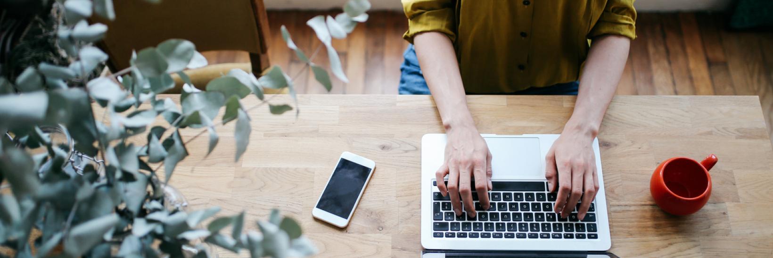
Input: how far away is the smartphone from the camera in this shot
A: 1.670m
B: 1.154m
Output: B
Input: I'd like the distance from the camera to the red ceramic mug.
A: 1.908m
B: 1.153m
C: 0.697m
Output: B
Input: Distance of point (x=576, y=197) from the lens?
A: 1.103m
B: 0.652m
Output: A
